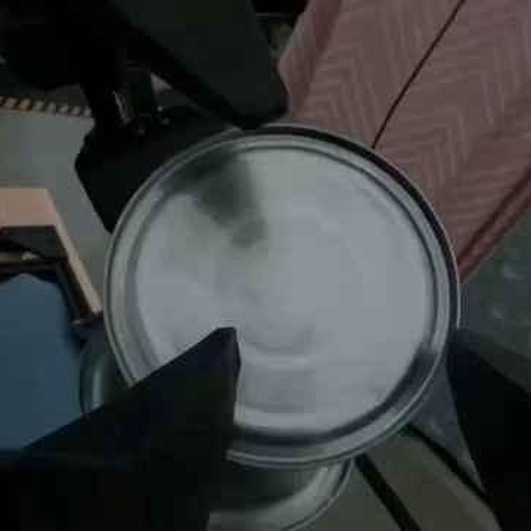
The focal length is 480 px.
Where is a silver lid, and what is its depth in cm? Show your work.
Pixel: (280, 244)
Edge pixels: (143, 186), (422, 394)
Size in the image = sqrt((422 - 143)**2 + (394 - 186)**2) = 348 px
Physical size ~ 8.4 cm
Distance from the camera = focal length * physical size / size in the image = 480 * 8.4 / 348 = 11.6 cm
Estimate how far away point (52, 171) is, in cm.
207.8
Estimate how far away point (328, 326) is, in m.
0.12
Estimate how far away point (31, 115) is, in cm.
231.6
